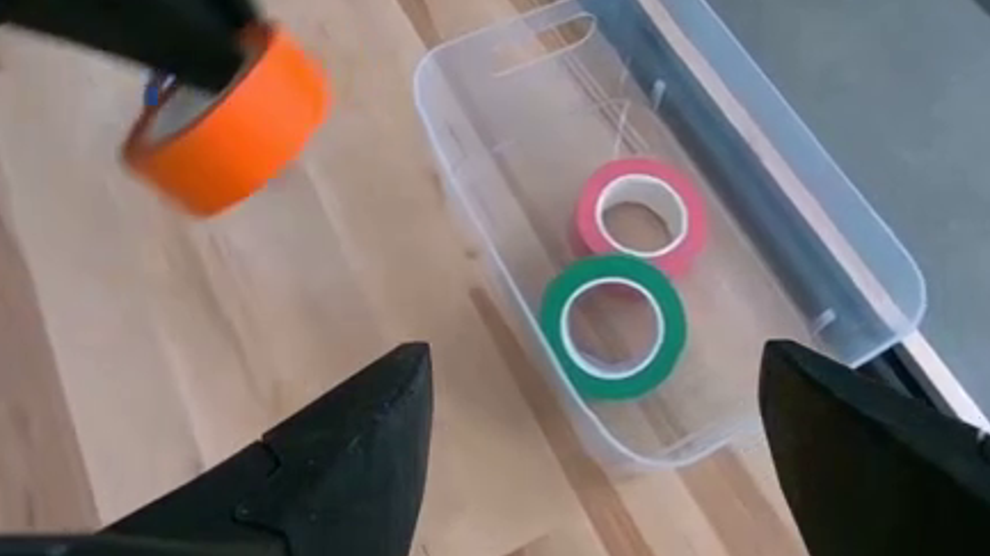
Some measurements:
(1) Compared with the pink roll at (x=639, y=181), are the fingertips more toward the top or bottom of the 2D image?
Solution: bottom
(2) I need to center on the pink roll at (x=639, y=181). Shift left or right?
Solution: right
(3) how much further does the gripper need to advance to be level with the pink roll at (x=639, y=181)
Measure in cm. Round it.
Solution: 24
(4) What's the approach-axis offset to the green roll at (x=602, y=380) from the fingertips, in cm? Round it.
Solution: 17
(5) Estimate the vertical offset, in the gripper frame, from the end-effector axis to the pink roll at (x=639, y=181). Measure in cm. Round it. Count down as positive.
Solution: 4
